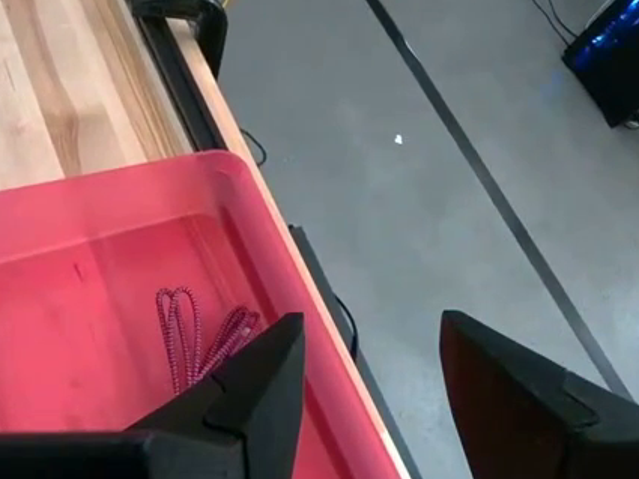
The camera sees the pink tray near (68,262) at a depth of 323 millimeters.
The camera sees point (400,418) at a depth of 1292 millimeters.
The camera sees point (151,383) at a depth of 307 millimeters.
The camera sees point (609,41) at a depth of 2225 millimeters.
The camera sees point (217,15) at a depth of 432 millimeters.
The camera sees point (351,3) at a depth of 2025 millimeters.
